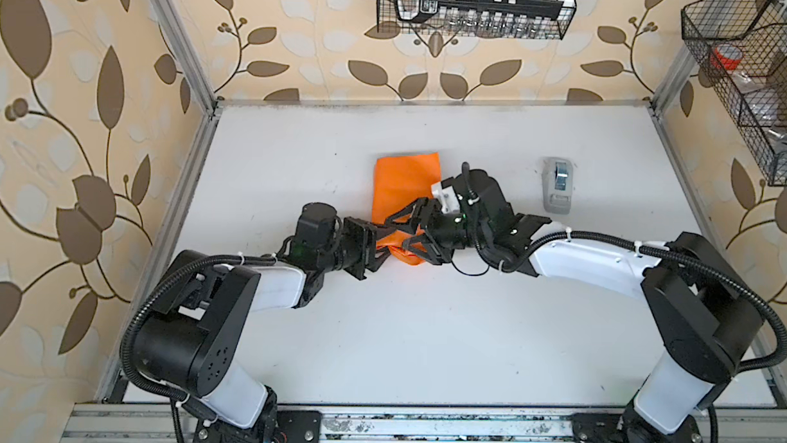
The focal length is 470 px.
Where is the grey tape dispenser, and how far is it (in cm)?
(556, 172), 102.1 cm
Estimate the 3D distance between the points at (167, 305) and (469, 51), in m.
0.867
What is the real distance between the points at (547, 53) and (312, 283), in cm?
77.9
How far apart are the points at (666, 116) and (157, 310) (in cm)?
124.7
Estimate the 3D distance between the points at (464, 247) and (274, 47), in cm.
68.4
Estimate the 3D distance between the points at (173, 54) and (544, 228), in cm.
93.0
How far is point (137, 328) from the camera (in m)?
0.432
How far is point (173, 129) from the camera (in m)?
1.071
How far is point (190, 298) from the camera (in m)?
0.521
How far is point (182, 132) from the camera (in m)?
1.073
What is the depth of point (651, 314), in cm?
49.2
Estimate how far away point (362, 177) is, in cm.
102.6
